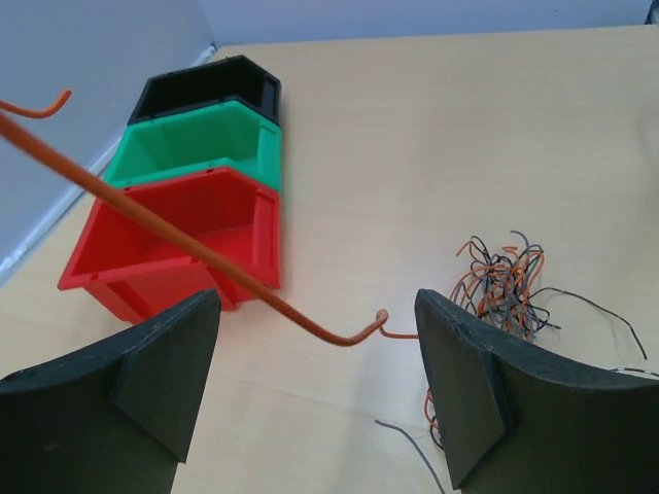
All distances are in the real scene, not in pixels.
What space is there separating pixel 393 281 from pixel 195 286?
17.7 centimetres

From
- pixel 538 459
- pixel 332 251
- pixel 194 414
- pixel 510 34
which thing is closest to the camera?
pixel 538 459

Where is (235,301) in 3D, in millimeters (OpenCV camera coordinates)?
(-91, 45, 377)

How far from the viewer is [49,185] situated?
0.54 meters

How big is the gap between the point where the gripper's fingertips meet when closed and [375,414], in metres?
0.18

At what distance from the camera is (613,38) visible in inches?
21.26

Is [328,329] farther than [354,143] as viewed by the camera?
No

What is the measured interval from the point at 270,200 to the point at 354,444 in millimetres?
243

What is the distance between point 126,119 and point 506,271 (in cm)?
61.3

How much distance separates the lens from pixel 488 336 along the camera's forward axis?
99mm

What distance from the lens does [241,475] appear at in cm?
28.8

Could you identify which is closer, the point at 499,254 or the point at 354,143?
the point at 499,254

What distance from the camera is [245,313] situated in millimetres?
377

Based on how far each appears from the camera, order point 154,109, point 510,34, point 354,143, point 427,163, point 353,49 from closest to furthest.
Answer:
point 427,163 → point 354,143 → point 154,109 → point 510,34 → point 353,49

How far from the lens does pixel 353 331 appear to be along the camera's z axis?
1.128 ft

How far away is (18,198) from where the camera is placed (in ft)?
1.67

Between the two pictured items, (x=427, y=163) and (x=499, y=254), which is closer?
(x=499, y=254)

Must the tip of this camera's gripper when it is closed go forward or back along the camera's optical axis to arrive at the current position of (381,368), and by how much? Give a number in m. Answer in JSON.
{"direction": "forward", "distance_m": 0.169}

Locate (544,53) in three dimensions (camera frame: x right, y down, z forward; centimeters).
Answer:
(29.3, -27.6, 55.1)

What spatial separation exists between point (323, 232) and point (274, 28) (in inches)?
20.48

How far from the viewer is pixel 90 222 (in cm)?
38.1

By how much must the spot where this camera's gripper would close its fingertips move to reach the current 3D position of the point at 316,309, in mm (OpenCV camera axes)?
(-8, 35, 215)

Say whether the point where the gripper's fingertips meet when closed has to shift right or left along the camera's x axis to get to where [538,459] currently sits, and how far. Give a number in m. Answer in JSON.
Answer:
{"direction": "right", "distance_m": 0.041}

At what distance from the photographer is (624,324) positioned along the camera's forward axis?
0.30 meters

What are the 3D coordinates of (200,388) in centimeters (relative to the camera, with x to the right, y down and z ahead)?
(-4.6, 4.7, 13.9)

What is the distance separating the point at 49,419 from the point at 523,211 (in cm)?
40.2

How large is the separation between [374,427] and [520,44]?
568 mm
